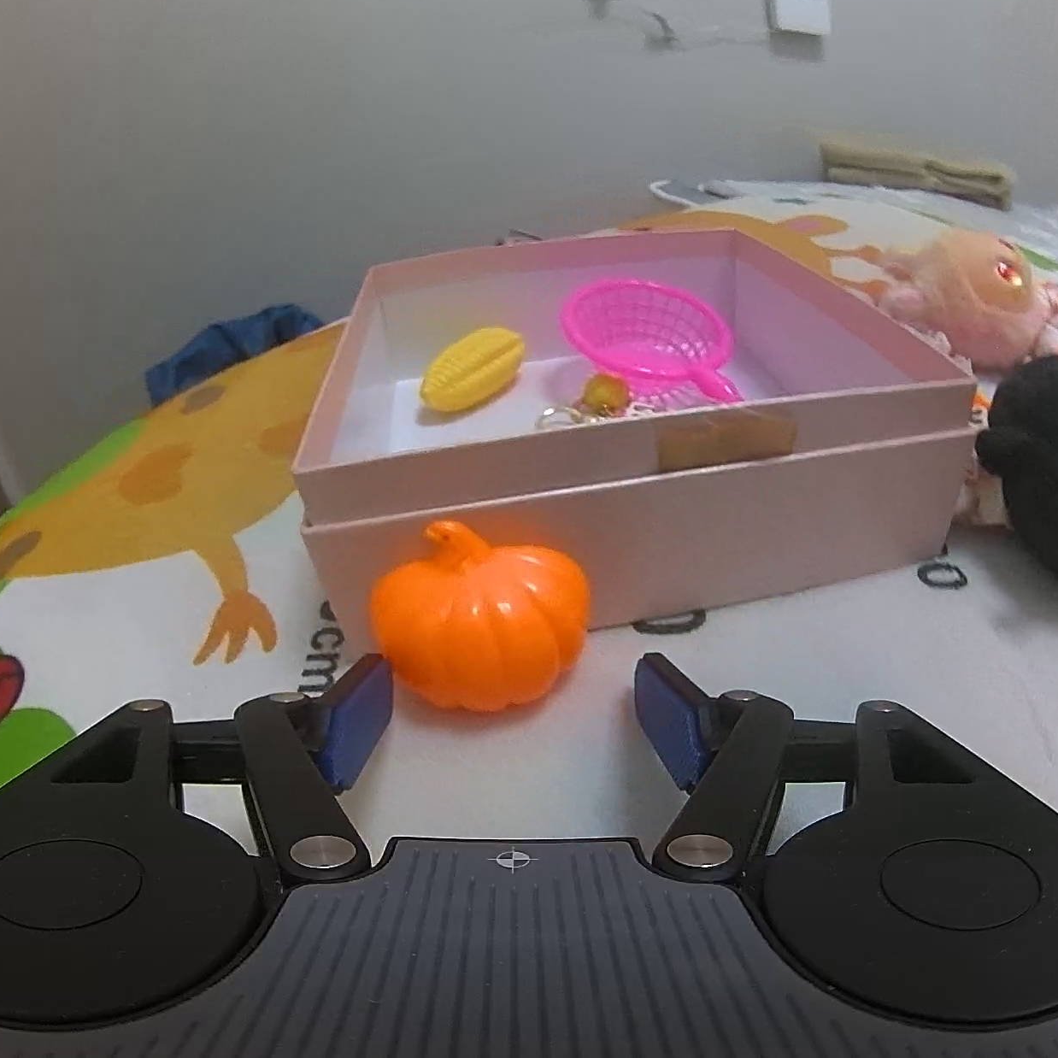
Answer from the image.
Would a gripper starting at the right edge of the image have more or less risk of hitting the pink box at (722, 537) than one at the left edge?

more

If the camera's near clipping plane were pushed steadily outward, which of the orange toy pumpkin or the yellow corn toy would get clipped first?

the orange toy pumpkin

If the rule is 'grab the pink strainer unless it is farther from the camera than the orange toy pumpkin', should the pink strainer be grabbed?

no

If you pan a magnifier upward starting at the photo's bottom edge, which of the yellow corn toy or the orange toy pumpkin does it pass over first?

the orange toy pumpkin

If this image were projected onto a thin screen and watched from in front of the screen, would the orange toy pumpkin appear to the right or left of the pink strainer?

left

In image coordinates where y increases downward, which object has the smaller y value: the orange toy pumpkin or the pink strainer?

the pink strainer

